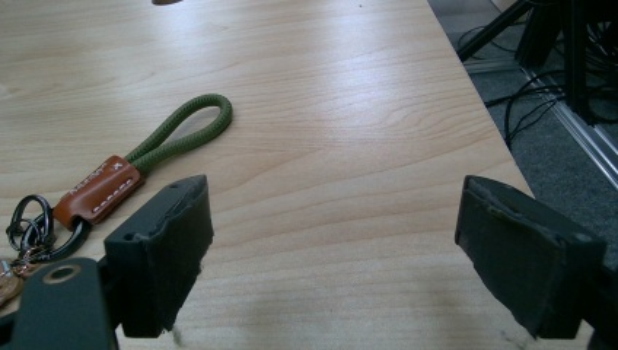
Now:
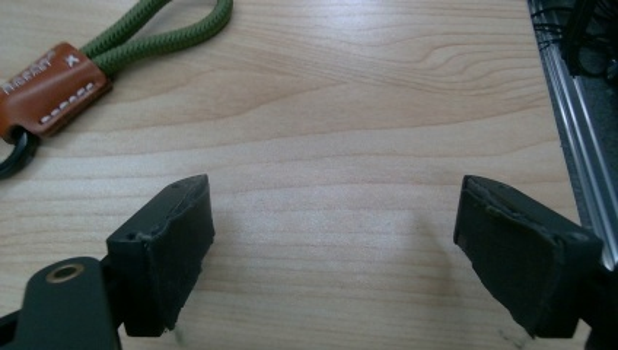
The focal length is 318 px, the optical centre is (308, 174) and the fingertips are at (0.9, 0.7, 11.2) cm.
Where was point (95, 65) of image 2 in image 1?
[133, 167]
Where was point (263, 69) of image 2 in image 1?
[256, 150]
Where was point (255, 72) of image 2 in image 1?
[251, 153]
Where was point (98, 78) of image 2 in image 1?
[135, 174]
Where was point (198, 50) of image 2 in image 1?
[209, 145]
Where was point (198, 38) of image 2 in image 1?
[208, 137]
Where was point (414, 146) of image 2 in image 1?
[385, 186]
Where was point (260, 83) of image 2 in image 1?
[254, 161]
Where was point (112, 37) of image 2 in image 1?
[146, 146]
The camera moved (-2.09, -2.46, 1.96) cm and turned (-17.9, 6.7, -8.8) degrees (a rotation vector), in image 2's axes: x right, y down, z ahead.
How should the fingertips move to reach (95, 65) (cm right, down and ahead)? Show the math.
Match in image 1: (133, 167)
Lens distortion: small
Without the rotation = (133, 167) rotated by (17.9, -6.7, 8.8) degrees = (77, 24)
Shift in y = 24 - 65 = -41 px
Pixels from centre = 24 - 174 = -150 px
Depth = (focal length * move down - pixels from centre * move ahead) / shift = (318 * (-2.46) - (-150) * 1.96) / (-41) = (-782.28 - (-294)) / (-41) = -488.28 / (-41) = 11.9 cm
Right of the camera = (x - centre x) * depth / focal length = (95 - 308) * 11.9 / 318 = -8.0 cm
Down from the camera = (y - centre y) * depth / focal length = (65 - 174) * 11.9 / 318 = -4.1 cm
From the fingertips = (right, down, depth) - fingertips = (-8.0, -4.1, 11.9) - (0.9, 0.7, 11.2) = (-8.9, -4.8, 0.7) cm
Would closing now pinch that exact spot? no
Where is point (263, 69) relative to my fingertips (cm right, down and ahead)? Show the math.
Match in image 1: (256, 150)
Lens distortion: small
Without the rotation = (256, 150) rotated by (17.9, -6.7, 8.8) degrees = (224, 30)
Shift in x = 224 - 263 = -39 px
Pixels from centre = 224 - 308 = -84 px
Depth = (focal length * move right - pixels from centre * move ahead) / shift = (318 * (-2.09) - (-84) * 1.96) / (-39) = (-664.62 - (-164.64)) / (-39) = -499.98 / (-39) = 12.8 cm
Right of the camera = (x - centre x) * depth / focal length = (263 - 308) * 12.8 / 318 = -1.8 cm
Down from the camera = (y - centre y) * depth / focal length = (69 - 174) * 12.8 / 318 = -4.2 cm
From the fingertips = (right, down, depth) - fingertips = (-1.8, -4.2, 12.8) - (0.9, 0.7, 11.2) = (-2.7, -4.9, 1.6) cm
Would closing now pinch that exact spot? no
